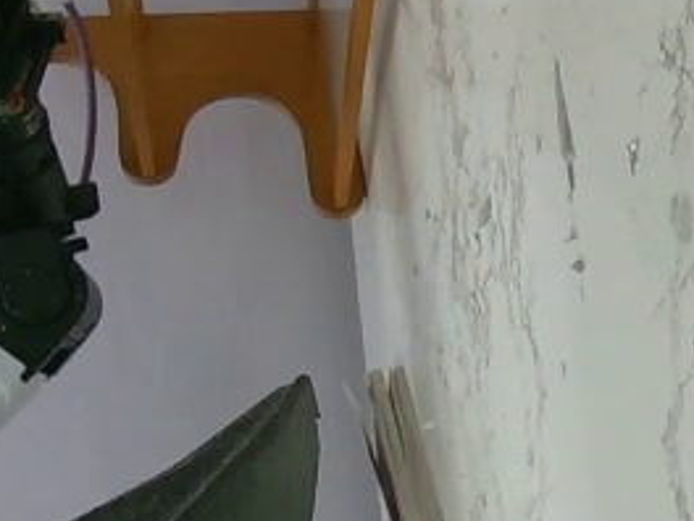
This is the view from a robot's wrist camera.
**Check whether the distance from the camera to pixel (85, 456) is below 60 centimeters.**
no

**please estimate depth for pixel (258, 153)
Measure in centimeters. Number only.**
94.0

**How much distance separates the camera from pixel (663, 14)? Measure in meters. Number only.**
0.243

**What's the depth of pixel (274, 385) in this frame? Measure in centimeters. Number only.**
93.7

